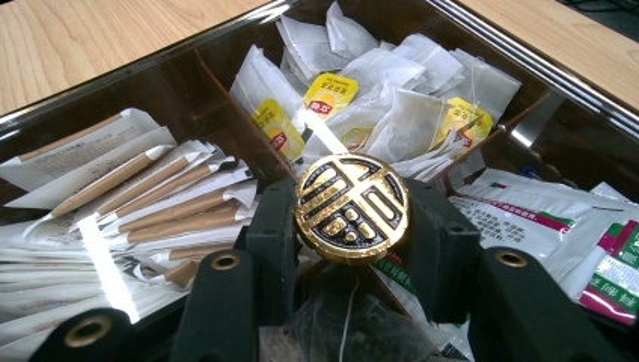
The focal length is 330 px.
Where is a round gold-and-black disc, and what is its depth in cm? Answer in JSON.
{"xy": [351, 205], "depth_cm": 8.7}
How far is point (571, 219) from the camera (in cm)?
12.5
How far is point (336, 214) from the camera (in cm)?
8.6
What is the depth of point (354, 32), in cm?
19.2
